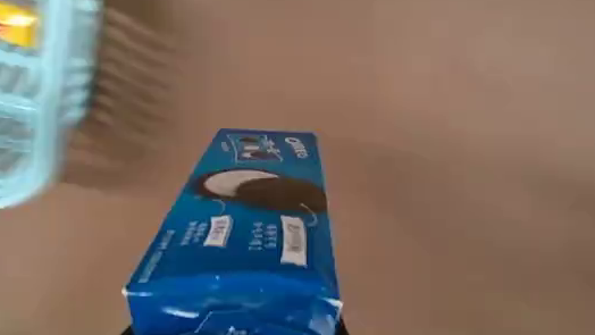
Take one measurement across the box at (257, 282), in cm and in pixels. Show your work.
Real size ≈ 5.0 cm
Endpoints: (131, 281), (336, 284)
Size in pixels = √((336 − 131)² + (284 − 281)²) = 205 px
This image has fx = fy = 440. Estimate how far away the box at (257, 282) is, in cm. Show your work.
Depth = focal length × real size / size in pixels = 440 × 5.0 / 205 = 10.7 cm
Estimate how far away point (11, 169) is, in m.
0.387
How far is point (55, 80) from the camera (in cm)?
37.5
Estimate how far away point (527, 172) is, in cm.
57.5
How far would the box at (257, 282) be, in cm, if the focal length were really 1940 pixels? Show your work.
Depth = focal length × real size / size in pixels = 1940 × 5.0 / 205 = 47.3 cm
